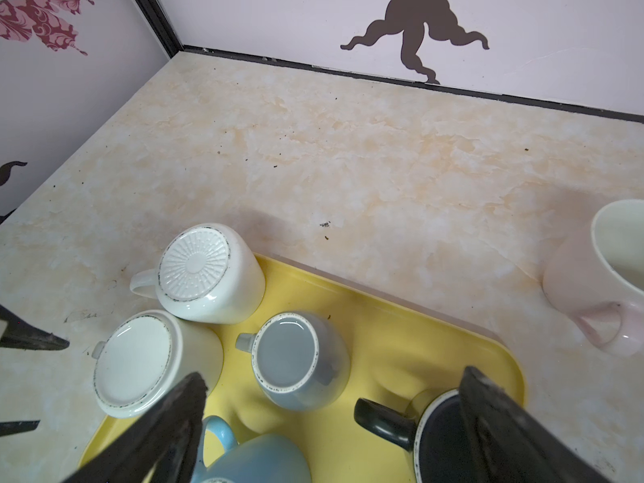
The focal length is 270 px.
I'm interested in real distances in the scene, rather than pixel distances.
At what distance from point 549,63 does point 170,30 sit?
0.786 m

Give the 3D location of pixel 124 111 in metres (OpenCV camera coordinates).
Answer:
(-0.410, -0.253, 0.571)

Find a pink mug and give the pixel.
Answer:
(624, 272)

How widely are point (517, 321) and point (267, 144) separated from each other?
16.40 inches

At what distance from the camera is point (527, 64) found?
0.399 meters

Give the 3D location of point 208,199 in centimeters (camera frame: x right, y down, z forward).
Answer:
(-17.5, -6.1, 42.5)

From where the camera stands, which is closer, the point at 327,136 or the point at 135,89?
the point at 327,136

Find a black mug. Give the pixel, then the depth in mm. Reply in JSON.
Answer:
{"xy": [436, 439], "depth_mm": 172}

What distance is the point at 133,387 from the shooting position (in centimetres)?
23.7

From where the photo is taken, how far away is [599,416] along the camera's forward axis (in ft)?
0.770

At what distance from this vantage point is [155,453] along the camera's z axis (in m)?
0.076

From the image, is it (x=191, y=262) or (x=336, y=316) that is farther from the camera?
(x=336, y=316)

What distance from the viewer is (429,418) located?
6.96 inches

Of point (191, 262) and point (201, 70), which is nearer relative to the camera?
point (191, 262)

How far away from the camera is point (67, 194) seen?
0.486 metres

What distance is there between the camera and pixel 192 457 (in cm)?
9.3

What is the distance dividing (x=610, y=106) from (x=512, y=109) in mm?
146

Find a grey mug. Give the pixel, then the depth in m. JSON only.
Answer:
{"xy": [290, 355], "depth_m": 0.205}

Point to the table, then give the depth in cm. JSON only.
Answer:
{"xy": [331, 147], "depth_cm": 42.9}

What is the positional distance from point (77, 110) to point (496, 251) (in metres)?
0.791

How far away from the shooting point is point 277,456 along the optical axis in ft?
0.747
